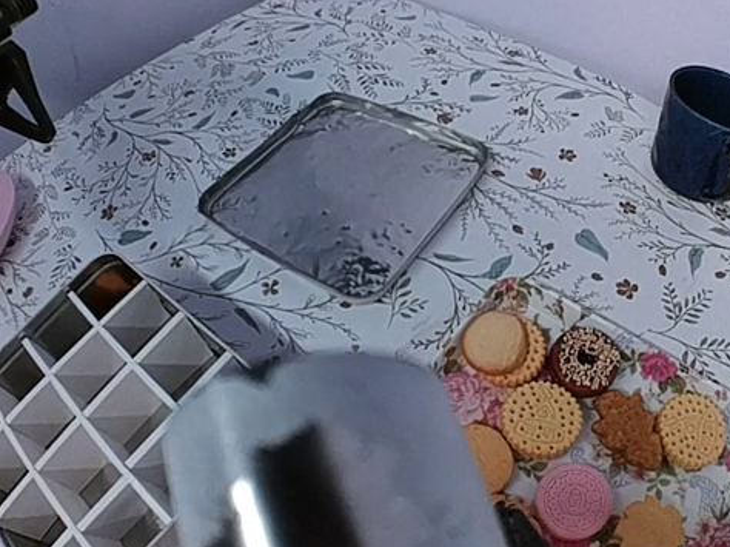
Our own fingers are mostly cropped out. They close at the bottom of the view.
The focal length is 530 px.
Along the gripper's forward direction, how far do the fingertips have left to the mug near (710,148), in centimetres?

To be level with the mug near (710,148), the gripper must still advance 28.3 cm.

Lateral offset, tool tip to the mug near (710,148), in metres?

I need to move sideways to line up with the mug near (710,148), and the move is 0.238 m to the right.

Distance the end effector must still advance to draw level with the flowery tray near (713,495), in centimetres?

Looking down the gripper's axis, the fingertips are behind the flowery tray near (713,495) by 10.6 cm.

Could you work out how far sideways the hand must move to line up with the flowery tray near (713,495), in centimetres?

Taken left-right from the claw, the flowery tray near (713,495) is located 18.7 cm to the right.

